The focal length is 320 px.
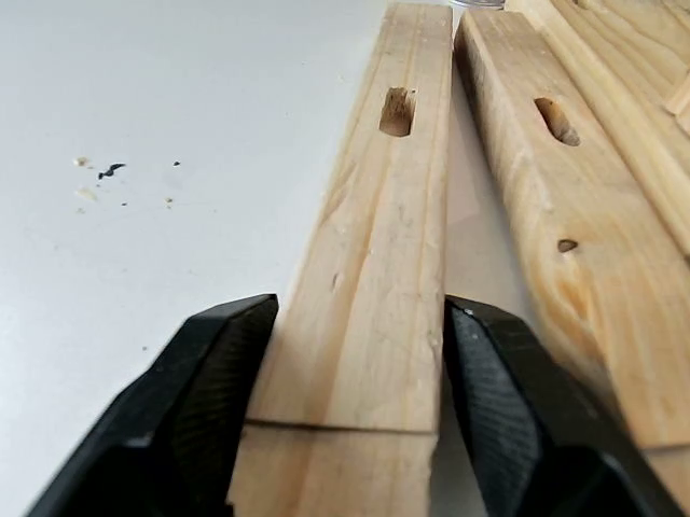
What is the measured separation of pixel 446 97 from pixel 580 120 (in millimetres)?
51

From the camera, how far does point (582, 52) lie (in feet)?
0.499

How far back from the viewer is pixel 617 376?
6.6cm

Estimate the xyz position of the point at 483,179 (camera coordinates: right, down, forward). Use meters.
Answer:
(0.060, -0.047, 0.149)

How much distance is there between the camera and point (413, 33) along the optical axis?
0.562 ft

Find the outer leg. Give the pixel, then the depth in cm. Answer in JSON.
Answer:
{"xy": [388, 237], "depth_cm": 9.2}

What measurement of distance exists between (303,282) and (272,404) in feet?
0.101

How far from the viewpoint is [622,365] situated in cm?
6.7

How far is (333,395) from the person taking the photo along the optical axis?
0.069 m

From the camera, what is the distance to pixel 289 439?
6.5 cm

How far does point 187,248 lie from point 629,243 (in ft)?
0.454

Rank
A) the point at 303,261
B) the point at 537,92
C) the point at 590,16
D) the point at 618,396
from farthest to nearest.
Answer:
1. the point at 590,16
2. the point at 537,92
3. the point at 303,261
4. the point at 618,396

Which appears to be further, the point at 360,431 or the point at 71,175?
the point at 71,175

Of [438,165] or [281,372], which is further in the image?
[438,165]

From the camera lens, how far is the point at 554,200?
0.093m

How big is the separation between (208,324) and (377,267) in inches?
1.70

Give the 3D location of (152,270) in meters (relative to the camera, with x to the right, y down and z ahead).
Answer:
(-0.072, -0.004, 0.118)

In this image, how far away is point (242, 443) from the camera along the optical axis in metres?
0.066
